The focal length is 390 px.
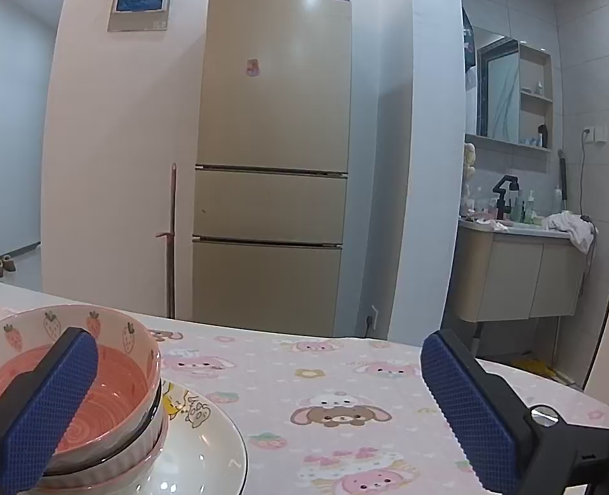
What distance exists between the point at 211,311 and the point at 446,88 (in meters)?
1.23

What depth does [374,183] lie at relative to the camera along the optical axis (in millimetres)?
1810

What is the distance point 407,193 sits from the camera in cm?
143.1

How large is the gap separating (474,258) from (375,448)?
138.6cm

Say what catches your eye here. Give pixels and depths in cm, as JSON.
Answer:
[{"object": "pink strawberry bowl", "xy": [115, 380], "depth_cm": 20.5}, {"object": "pink cartoon tablecloth", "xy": [356, 400], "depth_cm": 39.2}]

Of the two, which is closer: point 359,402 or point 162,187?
point 359,402

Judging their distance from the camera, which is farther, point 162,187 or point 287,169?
point 162,187

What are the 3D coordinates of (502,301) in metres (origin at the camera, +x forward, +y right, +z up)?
(1.558, 0.878, -0.248)

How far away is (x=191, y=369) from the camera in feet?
1.37

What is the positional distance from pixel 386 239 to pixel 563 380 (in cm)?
138.6

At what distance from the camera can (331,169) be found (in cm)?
130.3

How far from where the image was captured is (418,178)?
142.0cm

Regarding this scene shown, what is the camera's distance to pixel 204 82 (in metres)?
1.21

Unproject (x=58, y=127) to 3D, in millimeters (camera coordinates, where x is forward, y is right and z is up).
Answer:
(1601, -1218, 589)

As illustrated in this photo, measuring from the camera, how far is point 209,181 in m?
1.27

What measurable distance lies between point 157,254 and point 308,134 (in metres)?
0.94

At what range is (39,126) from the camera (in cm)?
313.7

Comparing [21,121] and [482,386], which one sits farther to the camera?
[21,121]
